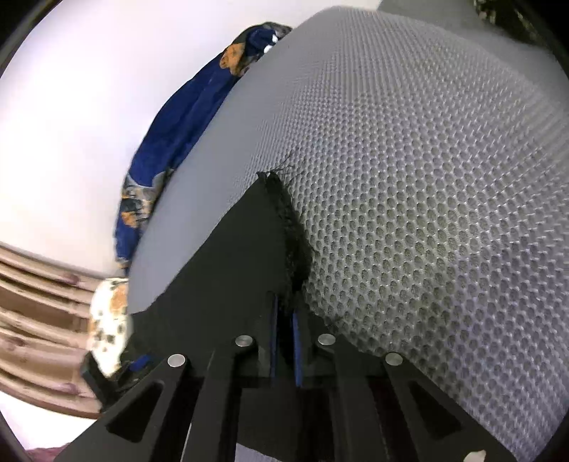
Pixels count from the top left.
**Check which of pixel (326, 313) and pixel (229, 111) is farther from the camera.**
Pixel (229, 111).

**For this image, determine the depth of pixel (450, 114).**
Around 7.4 cm.

**In terms of distance to the camera, which is greater: pixel (361, 338) or pixel (218, 163)?**
Pixel (218, 163).

**From the camera, how far is pixel (107, 348)?**
Around 67.8 cm.

**How far off is pixel (382, 208) from whoever took this picture?**
Around 10.0 cm.

**Estimate, in the real 3D scene, the distance from pixel (218, 163) to pixel (107, 348).**
Around 102.4 cm.

